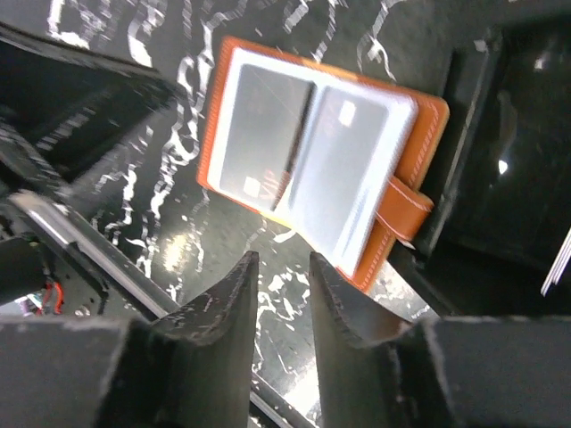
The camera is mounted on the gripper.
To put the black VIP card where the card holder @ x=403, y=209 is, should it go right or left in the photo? Right
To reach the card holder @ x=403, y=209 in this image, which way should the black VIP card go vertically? Down
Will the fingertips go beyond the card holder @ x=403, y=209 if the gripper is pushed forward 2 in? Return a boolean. True
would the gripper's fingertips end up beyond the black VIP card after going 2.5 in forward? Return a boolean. False
